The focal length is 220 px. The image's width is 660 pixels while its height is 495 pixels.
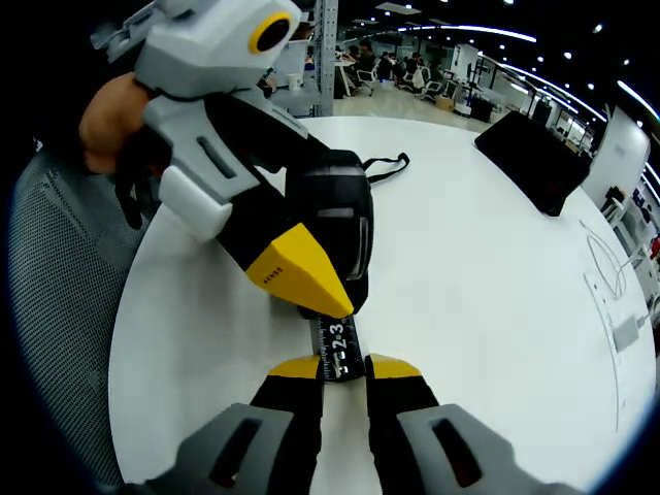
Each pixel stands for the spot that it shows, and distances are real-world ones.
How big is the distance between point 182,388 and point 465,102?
17.373ft

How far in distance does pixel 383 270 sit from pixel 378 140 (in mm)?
251

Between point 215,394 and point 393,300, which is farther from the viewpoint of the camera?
point 393,300

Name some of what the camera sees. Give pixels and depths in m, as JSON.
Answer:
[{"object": "blade", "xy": [336, 345], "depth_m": 0.117}]

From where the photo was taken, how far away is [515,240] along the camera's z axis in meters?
0.195

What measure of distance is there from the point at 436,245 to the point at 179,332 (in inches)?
8.93

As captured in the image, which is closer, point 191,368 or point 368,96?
point 191,368

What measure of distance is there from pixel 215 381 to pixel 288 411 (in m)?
0.088

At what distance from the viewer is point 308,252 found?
0.089 m

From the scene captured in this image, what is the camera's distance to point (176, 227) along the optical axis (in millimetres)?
193

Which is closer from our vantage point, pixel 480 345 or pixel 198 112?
pixel 198 112

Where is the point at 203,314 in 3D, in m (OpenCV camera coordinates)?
(-0.101, 0.045, 0.138)

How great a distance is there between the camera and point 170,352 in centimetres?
11.5

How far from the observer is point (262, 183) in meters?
0.085

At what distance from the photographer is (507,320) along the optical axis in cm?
13.8

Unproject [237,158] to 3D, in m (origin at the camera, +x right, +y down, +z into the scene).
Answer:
(-0.043, -0.041, 0.081)

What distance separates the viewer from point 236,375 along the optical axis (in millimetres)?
114

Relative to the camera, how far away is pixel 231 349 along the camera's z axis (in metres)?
0.124
